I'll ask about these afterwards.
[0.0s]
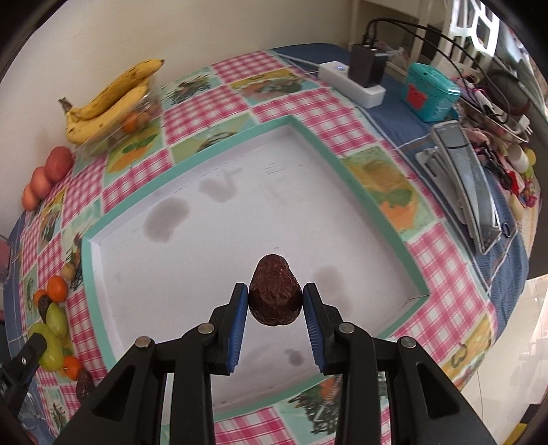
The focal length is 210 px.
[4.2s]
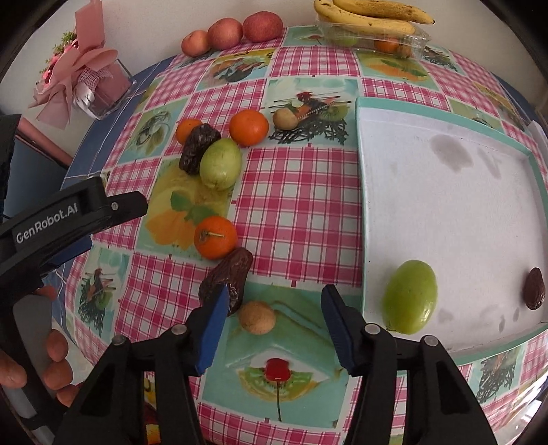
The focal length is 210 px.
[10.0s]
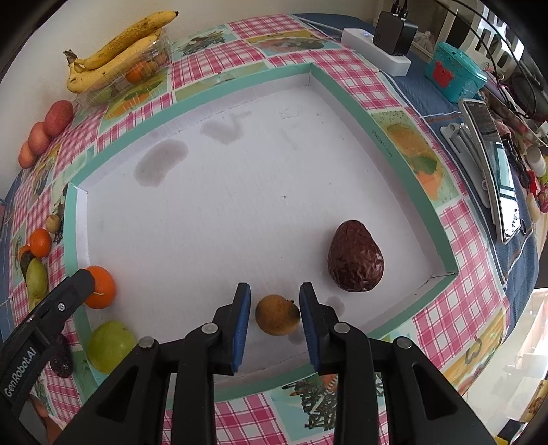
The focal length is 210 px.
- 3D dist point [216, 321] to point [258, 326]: 53 mm
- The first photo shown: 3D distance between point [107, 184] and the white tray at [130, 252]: 134 mm
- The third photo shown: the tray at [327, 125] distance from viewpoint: 168 mm
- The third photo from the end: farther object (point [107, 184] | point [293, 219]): point [107, 184]
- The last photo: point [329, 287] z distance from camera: 135 mm
